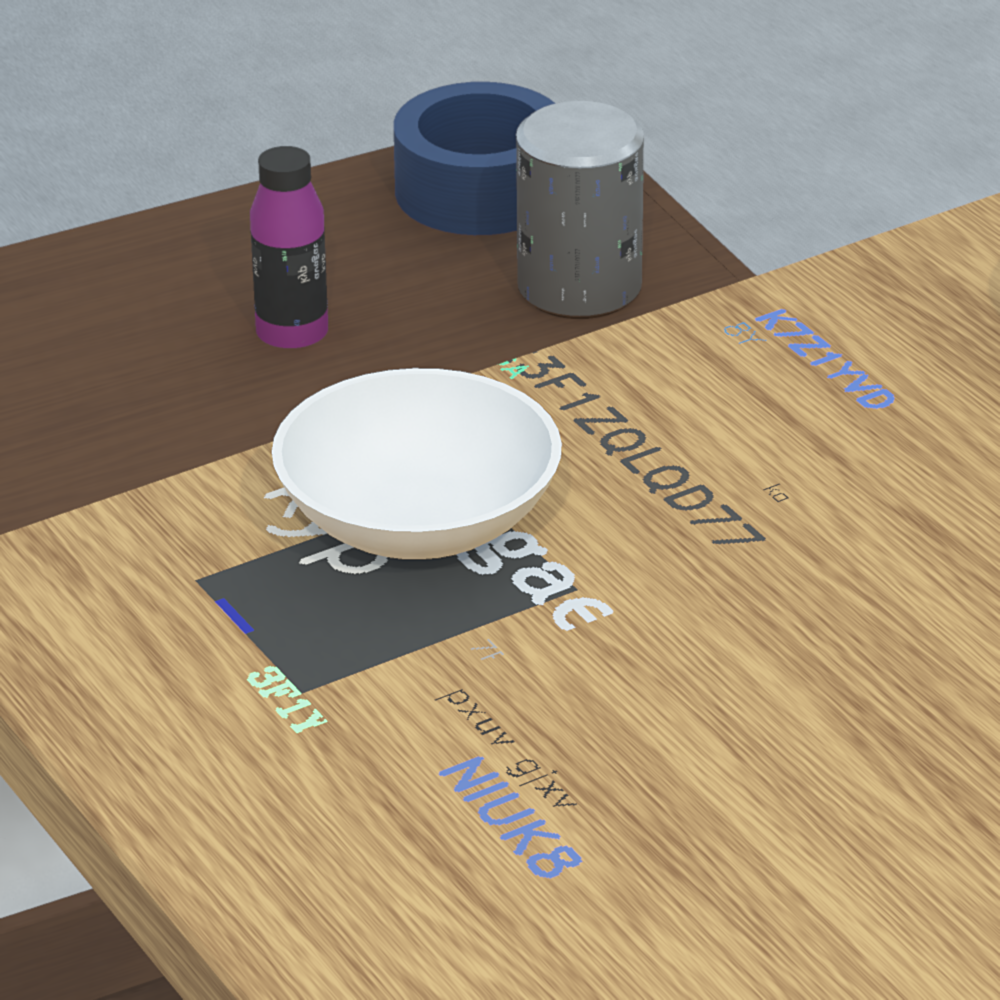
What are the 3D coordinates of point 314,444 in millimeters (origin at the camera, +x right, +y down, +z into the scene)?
(-59, -18, 1254)

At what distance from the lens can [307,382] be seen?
7.481 feet

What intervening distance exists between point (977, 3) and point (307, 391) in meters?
1.430

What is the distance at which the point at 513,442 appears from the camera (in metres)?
1.257

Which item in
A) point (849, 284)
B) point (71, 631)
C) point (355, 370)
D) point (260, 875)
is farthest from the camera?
point (355, 370)

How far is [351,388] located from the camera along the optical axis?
1.264 m

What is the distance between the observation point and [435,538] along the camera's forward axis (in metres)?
1.201

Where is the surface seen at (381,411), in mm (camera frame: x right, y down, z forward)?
(-38, -28, 1268)

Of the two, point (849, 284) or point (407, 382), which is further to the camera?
point (849, 284)

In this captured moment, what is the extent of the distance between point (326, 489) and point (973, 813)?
0.244 metres

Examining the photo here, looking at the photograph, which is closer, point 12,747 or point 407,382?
point 12,747

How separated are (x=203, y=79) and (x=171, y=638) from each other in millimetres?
2283

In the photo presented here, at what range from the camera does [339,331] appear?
2325 millimetres

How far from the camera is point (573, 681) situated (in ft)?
3.868

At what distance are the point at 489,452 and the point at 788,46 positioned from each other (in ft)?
7.430

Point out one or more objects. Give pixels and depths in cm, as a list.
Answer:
- bowl (417, 460): 126.7 cm

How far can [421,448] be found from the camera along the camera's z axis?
126.9cm

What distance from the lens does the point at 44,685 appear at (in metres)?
1.180
